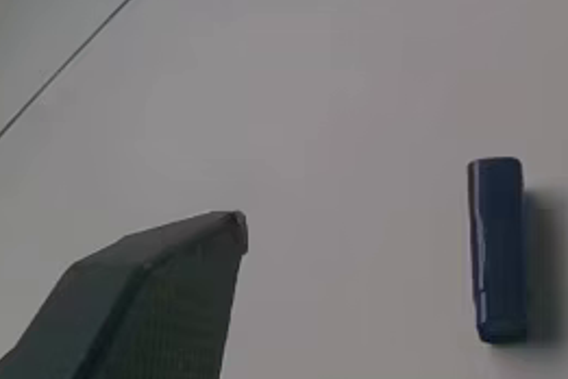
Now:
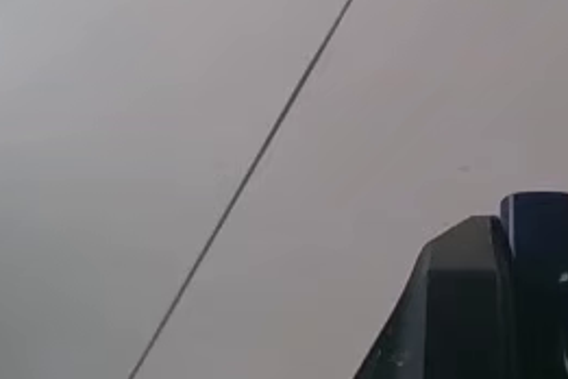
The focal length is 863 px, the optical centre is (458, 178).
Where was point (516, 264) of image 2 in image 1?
on the gripper
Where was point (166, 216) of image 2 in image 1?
out of view
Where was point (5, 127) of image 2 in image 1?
out of view
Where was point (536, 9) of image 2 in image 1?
out of view
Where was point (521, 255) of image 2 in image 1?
on the gripper
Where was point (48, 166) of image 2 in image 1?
out of view
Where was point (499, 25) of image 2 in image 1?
out of view
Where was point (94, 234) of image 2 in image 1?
out of view
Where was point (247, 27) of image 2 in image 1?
out of view
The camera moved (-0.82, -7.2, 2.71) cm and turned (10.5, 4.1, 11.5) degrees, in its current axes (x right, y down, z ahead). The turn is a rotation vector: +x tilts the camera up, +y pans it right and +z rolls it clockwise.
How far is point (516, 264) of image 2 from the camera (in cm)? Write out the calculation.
In image 1: it moves with the camera, so can't triangulate
Estimated depth ≈ 9.0 cm
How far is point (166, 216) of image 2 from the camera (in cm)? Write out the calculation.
In image 1: out of view, so can't triangulate
Estimated depth ≈ 24.1 cm
